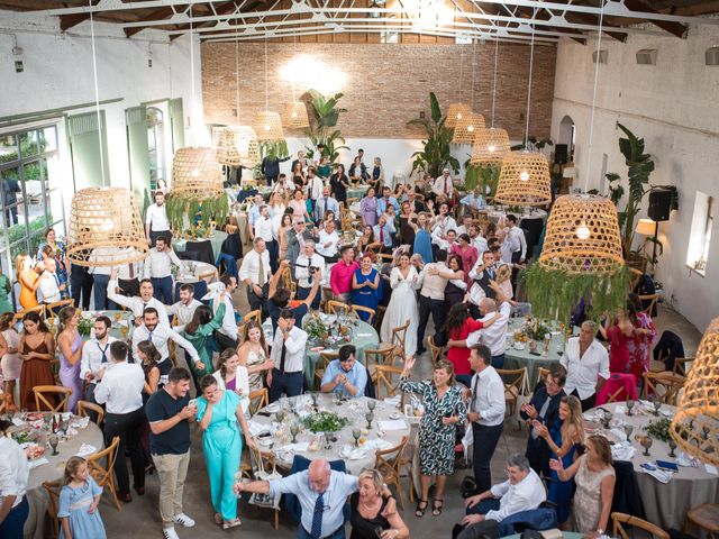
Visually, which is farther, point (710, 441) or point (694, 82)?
point (694, 82)

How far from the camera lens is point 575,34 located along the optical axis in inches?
642

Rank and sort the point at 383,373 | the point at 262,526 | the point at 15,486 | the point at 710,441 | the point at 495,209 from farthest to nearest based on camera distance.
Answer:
the point at 495,209 → the point at 383,373 → the point at 262,526 → the point at 15,486 → the point at 710,441

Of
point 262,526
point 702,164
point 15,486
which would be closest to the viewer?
point 15,486

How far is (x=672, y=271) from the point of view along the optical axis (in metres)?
12.0

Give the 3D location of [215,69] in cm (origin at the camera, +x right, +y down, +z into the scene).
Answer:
(-397, -552, 2081)

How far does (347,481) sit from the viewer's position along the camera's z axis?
16.0 ft

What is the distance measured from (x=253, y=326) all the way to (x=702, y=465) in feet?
13.0

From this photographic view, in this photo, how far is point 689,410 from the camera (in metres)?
3.07

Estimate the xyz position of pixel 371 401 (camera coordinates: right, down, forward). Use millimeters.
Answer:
(104, 1160, 6645)

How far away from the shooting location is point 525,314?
9023mm

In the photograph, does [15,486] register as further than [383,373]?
No

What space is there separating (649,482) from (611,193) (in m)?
9.04

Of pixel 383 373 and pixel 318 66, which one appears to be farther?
pixel 318 66

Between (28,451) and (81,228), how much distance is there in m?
2.08

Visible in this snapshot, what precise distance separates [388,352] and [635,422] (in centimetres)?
260

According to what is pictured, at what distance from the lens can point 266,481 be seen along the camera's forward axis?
485 centimetres

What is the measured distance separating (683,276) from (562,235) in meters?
7.45

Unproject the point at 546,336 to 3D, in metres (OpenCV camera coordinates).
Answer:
(2.06, 0.74, 8.33)

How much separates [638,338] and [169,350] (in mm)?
4807

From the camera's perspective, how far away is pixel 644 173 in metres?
12.2

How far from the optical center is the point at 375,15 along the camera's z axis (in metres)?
19.5

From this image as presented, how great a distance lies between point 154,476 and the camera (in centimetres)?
689
